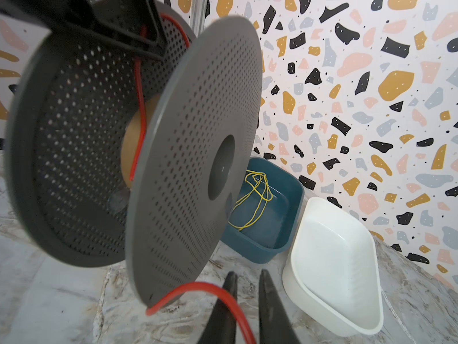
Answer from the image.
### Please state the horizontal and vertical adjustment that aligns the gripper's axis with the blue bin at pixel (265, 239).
The in-plane displacement from the gripper axis to the blue bin at pixel (265, 239) amounts to 4.0 centimetres to the right and 21.9 centimetres down.

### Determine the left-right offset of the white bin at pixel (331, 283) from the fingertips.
In the left-right direction, the white bin at pixel (331, 283) is displaced from the claw by 17.2 centimetres to the right.

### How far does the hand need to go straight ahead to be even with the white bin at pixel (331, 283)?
Measured along the approach axis, the fingertips are short of the white bin at pixel (331, 283) by 18.8 centimetres.

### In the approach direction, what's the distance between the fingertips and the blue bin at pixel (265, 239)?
Ignoring sideways offset, the blue bin at pixel (265, 239) is ahead of the fingertips along the gripper's pointing direction by 24.2 centimetres.

